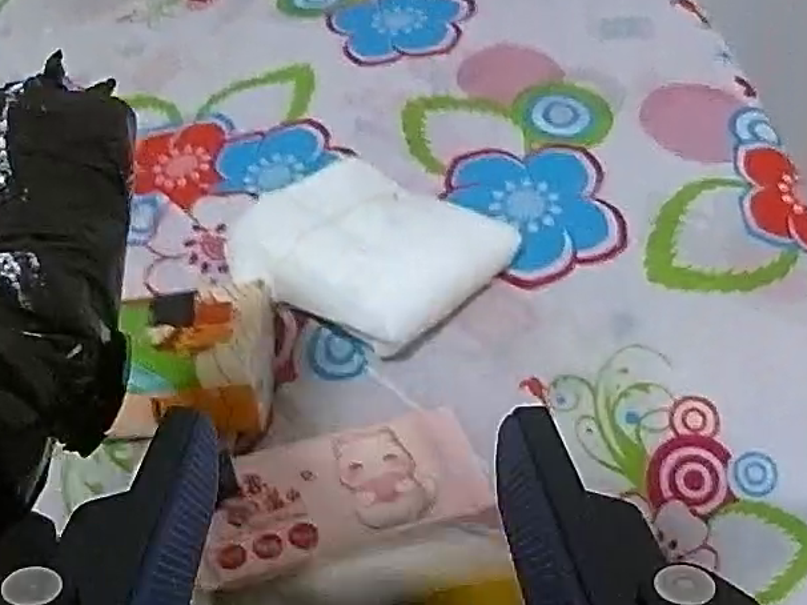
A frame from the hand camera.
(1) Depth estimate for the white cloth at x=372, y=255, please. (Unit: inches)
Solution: 11.3
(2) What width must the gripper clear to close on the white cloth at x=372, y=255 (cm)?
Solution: 8.8
